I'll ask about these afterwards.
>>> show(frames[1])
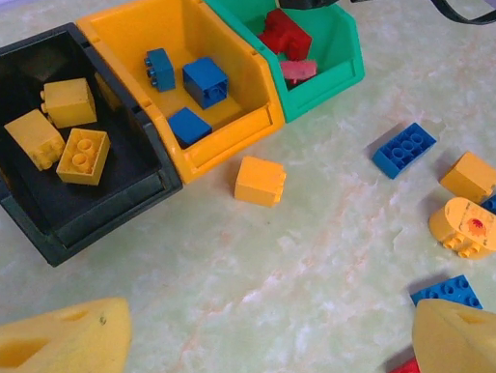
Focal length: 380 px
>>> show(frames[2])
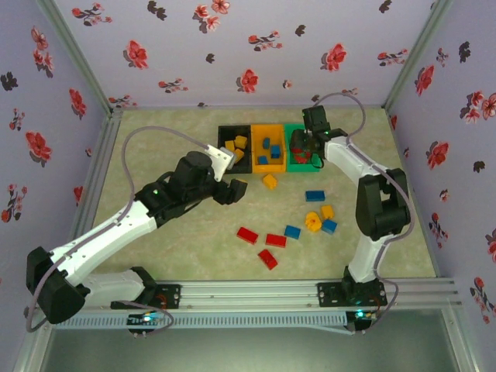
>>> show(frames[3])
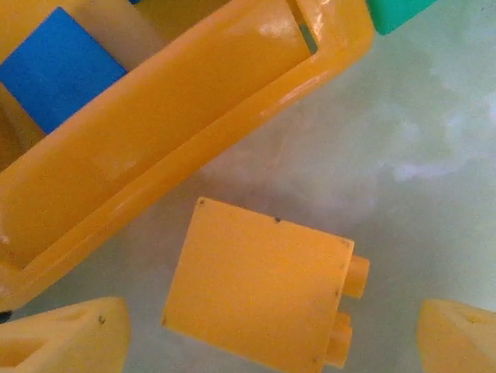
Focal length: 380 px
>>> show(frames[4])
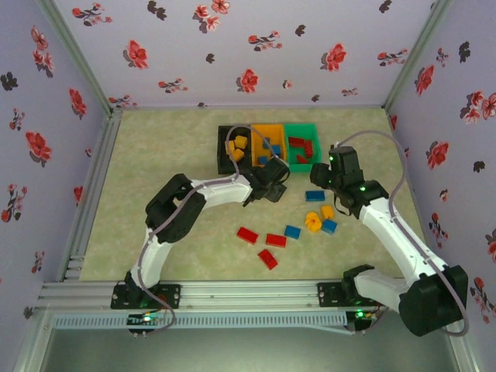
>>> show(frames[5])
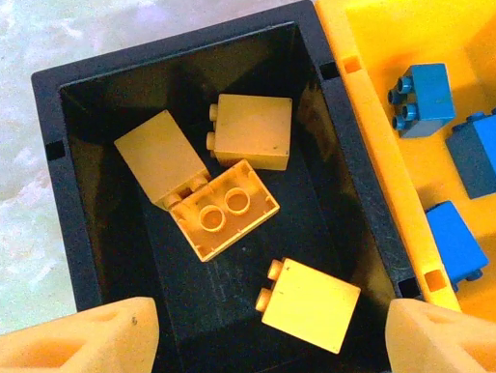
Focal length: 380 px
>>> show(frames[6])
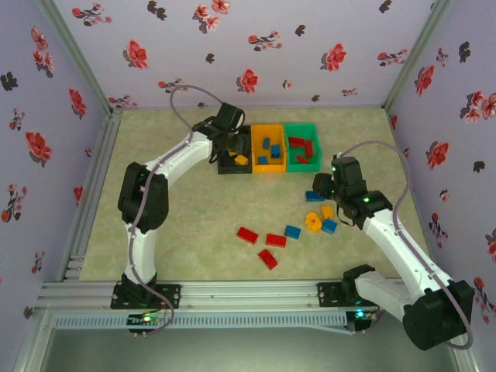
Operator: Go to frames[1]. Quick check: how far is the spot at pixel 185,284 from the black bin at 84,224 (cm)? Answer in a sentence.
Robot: It comes to 9.6 centimeters.
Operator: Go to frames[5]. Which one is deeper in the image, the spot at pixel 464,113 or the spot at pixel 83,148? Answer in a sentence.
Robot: The spot at pixel 464,113 lies farther out.
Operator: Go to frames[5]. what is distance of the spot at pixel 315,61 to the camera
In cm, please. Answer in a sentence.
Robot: I'd say 15.1 centimeters.
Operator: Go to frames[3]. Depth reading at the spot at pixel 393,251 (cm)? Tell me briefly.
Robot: 10.9 centimeters from the camera.
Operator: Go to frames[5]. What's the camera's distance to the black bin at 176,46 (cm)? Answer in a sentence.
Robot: It's about 15.5 centimeters away.
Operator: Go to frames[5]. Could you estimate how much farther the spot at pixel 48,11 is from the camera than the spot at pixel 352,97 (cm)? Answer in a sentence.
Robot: Depth difference is 9.8 centimeters.
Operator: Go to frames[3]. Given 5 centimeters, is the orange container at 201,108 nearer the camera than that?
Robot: Nope
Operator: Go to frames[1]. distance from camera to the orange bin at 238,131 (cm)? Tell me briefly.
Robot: Roughly 35.7 centimeters from the viewpoint.
